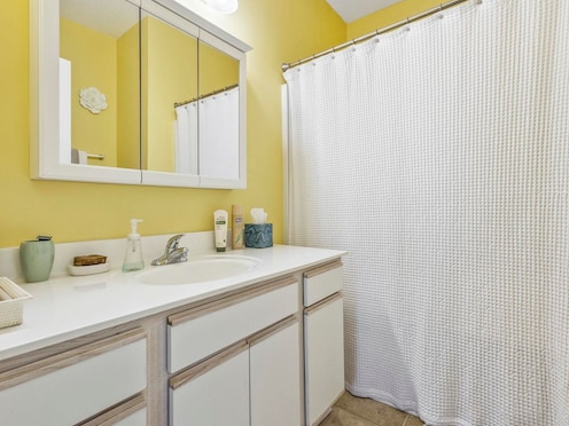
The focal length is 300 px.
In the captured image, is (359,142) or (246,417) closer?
(246,417)

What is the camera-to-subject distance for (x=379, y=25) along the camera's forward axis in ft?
7.74

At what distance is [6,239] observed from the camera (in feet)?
2.74

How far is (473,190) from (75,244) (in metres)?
1.58

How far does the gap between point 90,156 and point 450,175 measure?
1.48 meters

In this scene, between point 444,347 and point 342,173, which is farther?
point 342,173

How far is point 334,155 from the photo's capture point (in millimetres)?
1747

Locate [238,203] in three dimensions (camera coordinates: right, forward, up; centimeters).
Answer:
(-25, 161, 5)

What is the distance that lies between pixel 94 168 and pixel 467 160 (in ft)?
4.92

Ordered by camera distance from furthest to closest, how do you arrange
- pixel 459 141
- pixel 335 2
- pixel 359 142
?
pixel 335 2
pixel 359 142
pixel 459 141

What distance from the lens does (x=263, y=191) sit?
178 cm

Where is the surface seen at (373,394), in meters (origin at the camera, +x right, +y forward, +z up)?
(0.46, 1.65, -0.96)

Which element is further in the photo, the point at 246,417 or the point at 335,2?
the point at 335,2

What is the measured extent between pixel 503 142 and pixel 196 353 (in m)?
1.42

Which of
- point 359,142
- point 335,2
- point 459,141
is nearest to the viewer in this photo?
point 459,141

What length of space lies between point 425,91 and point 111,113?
1.38 meters

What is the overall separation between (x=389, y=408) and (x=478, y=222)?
1.02m

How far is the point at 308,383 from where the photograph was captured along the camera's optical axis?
4.05ft

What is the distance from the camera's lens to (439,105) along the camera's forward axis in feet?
4.77

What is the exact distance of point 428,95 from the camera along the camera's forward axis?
4.86ft

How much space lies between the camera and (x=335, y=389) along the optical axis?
1419mm

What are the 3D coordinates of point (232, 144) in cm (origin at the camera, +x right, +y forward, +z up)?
(-27, 153, 35)

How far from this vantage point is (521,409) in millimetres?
1312
